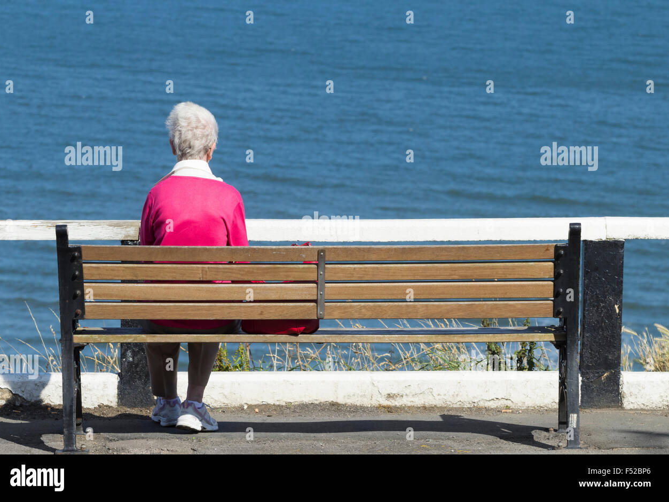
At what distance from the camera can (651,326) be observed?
3226 cm

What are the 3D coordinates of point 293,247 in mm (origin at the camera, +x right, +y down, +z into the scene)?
(-181, -15, 7910)

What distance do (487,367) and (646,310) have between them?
24354mm

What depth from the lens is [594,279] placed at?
952 cm

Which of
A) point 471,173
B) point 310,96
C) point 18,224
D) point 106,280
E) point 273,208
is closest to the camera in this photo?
point 106,280

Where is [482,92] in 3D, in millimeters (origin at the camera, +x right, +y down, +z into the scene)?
(6485, -6940, 78327)

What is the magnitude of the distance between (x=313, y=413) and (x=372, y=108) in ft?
212

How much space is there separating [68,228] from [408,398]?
2111 mm

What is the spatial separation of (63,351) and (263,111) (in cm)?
6301

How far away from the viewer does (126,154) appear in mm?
60328

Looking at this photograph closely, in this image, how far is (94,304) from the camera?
796 centimetres

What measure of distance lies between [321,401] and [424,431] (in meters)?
1.02

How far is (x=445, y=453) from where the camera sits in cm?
820

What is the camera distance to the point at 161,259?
25.7 feet

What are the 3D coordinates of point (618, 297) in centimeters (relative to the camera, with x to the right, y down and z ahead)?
(151, 25, 955)

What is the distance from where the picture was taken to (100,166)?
62.0 meters

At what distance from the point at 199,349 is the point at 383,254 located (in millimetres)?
1409

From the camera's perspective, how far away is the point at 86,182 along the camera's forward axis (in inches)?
2183

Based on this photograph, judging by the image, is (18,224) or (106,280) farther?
(18,224)

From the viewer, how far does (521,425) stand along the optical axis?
917cm

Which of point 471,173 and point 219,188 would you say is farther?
point 471,173

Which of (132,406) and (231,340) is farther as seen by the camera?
(132,406)

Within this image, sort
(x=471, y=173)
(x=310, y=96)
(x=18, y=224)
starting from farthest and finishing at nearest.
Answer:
(x=310, y=96)
(x=471, y=173)
(x=18, y=224)
